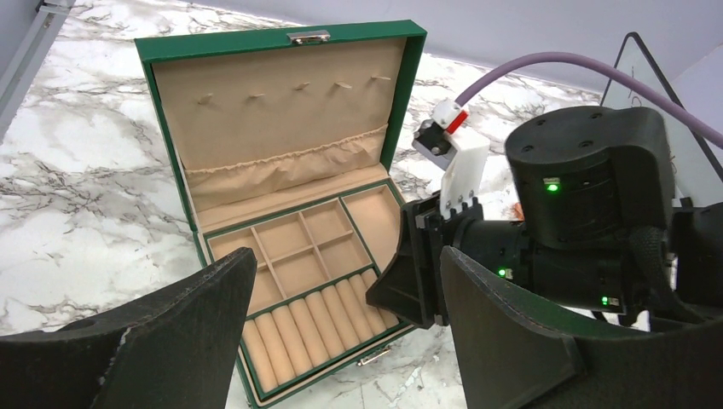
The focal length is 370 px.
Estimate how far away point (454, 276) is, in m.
0.128
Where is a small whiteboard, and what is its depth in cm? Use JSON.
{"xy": [696, 165], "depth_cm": 45.1}
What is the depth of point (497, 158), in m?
0.605
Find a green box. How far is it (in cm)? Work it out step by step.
Pixel: (282, 100)
Edges: (280, 29), (307, 386)
Size in the image = √((307 − 280)² + (386 − 29)²) = 358 px
Real size ≈ 28.9 cm
Depth = focal length × real size / size in the image = 370 × 28.9 / 358 = 29.9 cm
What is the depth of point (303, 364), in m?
0.323
